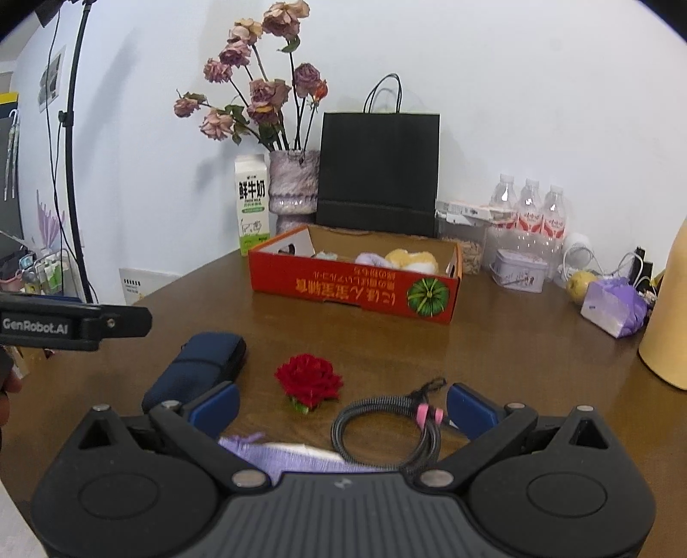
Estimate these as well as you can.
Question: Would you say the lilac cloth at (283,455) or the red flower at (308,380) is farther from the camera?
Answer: red flower

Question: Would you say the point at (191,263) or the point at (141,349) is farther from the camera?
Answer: point at (191,263)

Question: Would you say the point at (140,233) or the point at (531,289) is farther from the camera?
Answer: point at (140,233)

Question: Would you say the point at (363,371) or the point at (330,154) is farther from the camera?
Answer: point at (330,154)

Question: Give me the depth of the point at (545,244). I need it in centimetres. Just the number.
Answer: 60.3

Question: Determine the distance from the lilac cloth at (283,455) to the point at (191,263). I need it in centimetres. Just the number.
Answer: 95.0

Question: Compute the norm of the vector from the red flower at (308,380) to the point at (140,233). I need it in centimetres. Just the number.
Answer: 110.9

